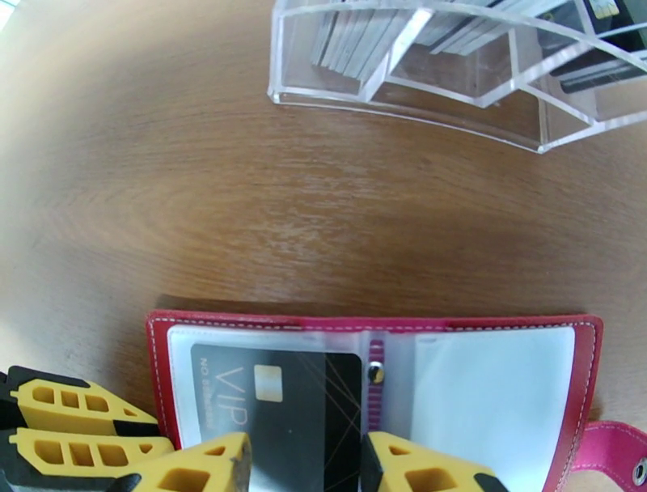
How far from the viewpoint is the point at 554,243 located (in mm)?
89

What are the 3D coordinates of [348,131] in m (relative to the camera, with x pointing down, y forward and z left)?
(-0.043, 0.103, -0.010)

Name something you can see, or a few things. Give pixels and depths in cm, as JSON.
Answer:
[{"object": "card holder", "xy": [158, 364], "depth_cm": 11.1}, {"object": "table", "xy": [162, 202], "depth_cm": 11.7}, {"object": "gold chip", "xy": [268, 381], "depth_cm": 9.8}]

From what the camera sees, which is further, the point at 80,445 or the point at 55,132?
the point at 55,132

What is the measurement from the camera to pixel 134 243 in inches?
4.74

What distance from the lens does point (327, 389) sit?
9.5 centimetres

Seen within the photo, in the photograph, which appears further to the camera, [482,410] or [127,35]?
[127,35]

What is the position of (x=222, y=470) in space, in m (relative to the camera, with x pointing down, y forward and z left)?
(0.046, 0.065, 0.022)

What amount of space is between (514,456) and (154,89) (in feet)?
0.66

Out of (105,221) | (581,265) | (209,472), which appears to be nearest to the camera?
(209,472)

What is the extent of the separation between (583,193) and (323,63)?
9.8 centimetres

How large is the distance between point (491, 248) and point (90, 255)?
15.8 cm

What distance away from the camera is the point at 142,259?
12.0 centimetres

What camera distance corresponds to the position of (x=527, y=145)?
0.09 m

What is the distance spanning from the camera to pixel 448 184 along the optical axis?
0.10 metres

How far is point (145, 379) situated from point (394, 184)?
11.9cm

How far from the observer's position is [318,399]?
0.312ft

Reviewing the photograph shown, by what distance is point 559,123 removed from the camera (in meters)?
0.09
